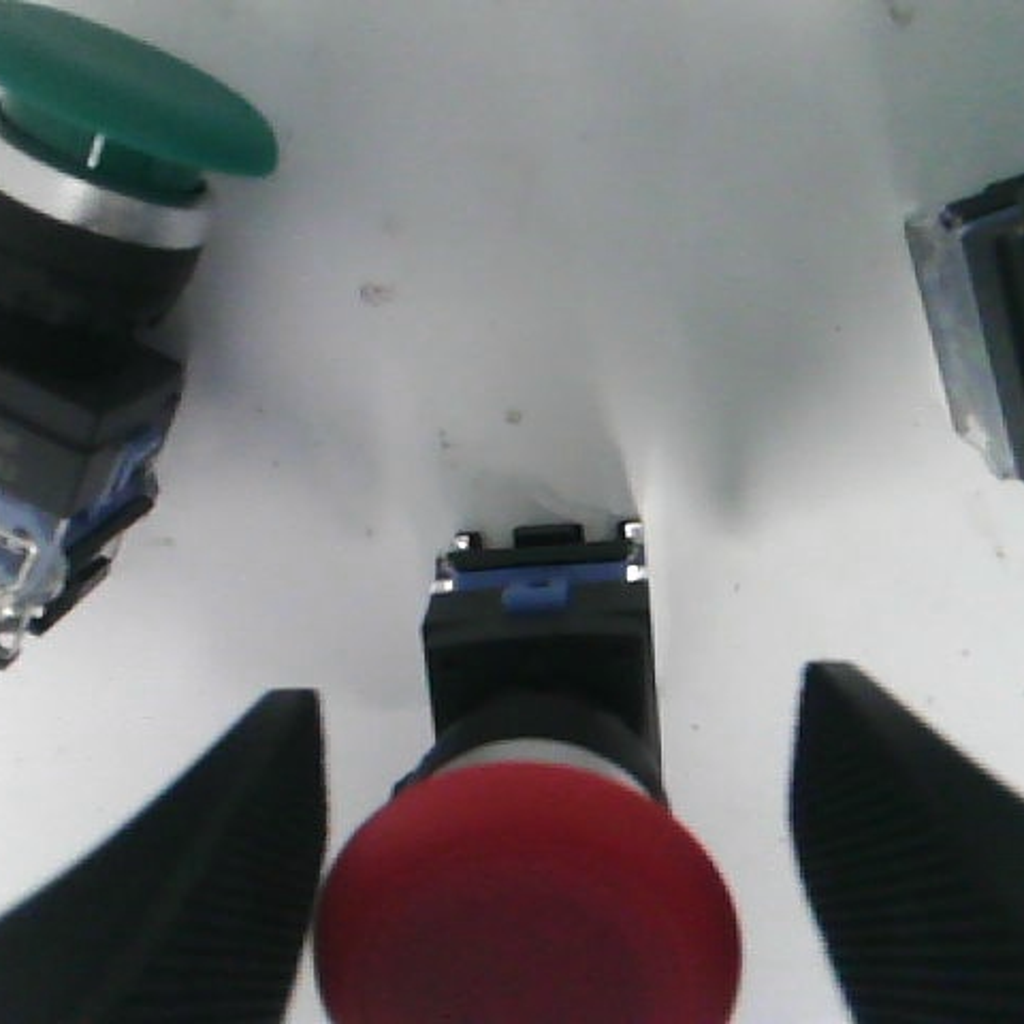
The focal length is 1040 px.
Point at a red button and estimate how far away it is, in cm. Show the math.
Position in the image: (513, 894)
Opposite edges: (323, 893), (726, 893)
Size in pixels = 726 - 323 = 403 px
True size ~ 3.5 cm
Depth = focal length * true size / size in pixels = 1040 * 3.5 / 403 = 9.0 cm
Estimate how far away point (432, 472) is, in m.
0.158
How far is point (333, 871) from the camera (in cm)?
9.3
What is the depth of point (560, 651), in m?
0.125
